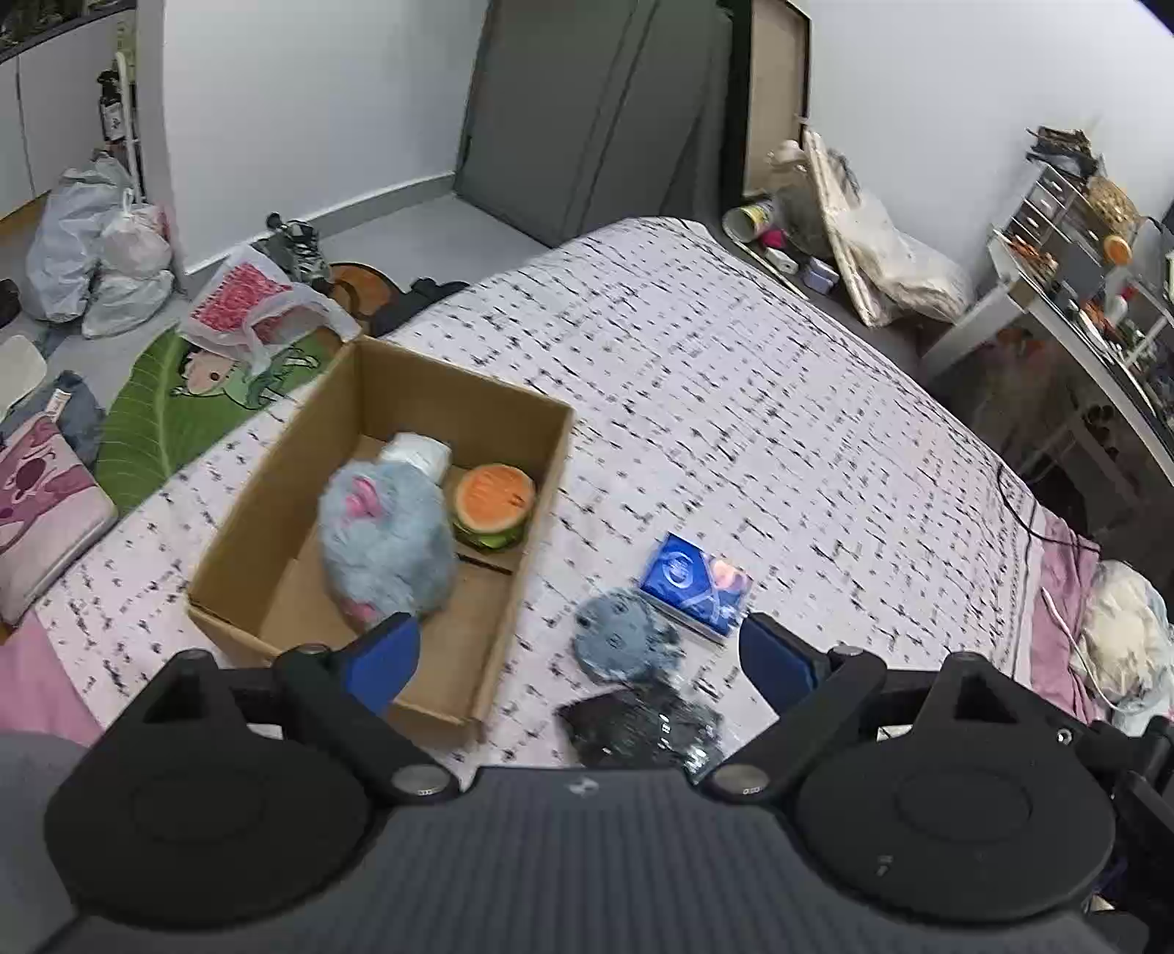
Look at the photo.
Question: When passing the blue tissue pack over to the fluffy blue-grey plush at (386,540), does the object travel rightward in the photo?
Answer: no

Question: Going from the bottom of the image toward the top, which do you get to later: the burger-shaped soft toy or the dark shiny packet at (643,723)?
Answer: the burger-shaped soft toy

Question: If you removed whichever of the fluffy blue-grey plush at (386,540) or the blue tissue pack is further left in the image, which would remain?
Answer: the blue tissue pack

